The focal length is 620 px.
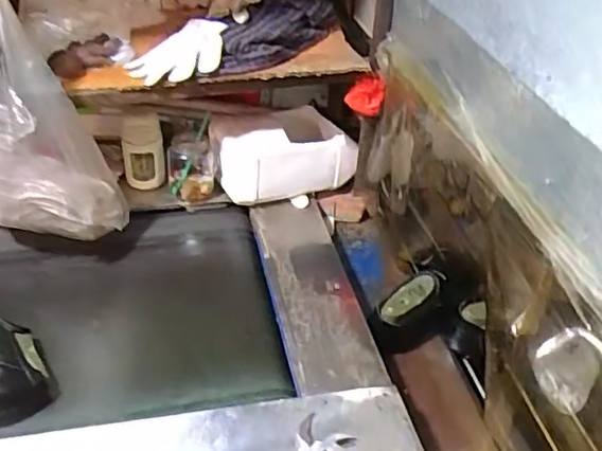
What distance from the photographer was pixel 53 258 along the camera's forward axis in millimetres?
1052

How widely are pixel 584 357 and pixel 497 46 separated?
47.6 centimetres

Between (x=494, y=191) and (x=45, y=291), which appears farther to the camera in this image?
(x=45, y=291)

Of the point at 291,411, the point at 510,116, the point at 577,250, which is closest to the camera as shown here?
the point at 577,250

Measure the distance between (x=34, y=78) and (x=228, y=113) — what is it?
428 mm

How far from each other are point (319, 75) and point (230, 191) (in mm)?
299

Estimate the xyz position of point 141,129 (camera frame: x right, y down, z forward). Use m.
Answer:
(-0.291, -0.175, 1.126)

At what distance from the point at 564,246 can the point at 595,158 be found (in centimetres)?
10.7

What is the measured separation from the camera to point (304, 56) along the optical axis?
42.39 inches

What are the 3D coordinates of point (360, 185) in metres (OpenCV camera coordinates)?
(0.119, -0.079, 1.225)

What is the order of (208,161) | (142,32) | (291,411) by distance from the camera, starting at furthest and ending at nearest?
(208,161) > (142,32) > (291,411)

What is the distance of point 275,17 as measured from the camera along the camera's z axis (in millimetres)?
1050

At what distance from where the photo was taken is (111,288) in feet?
3.336

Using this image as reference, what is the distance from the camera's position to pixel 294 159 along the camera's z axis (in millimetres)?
1153

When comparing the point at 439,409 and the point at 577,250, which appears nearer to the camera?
the point at 577,250

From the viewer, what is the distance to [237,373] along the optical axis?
35.45 inches

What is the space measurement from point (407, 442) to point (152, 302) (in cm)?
46.6

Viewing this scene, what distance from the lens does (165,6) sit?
3.724 ft

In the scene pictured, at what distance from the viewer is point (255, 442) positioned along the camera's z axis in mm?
752

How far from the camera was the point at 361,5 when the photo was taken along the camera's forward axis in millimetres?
1100

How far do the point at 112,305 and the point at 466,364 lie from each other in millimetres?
575

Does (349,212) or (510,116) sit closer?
(510,116)

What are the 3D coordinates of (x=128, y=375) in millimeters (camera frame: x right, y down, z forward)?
(-246, 215, 885)
